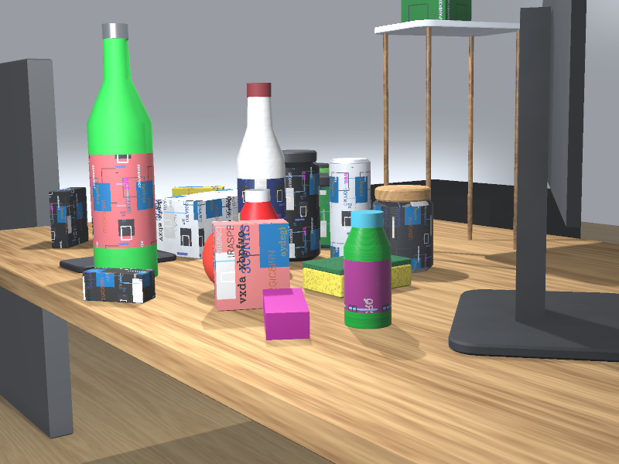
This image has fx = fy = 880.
1. Work out how much farther the jar at [408, 222] lies from the camera than the block at [285, 314] does.
a) 100 centimetres b) 189 centimetres c) 28 centimetres d) 53 centimetres
c) 28 centimetres
2. Tell me which of the box at [68, 217] and the point at [470, 284] is more distant from the lens.
a) the box at [68, 217] b) the point at [470, 284]
a) the box at [68, 217]
3. what is distance of the point at [102, 193] to the camera
a) 46 centimetres b) 103 centimetres c) 69 centimetres d) 154 centimetres
b) 103 centimetres
4. Need depth of the point at [141, 156] from the camera.
a) 103 centimetres b) 51 centimetres
a) 103 centimetres
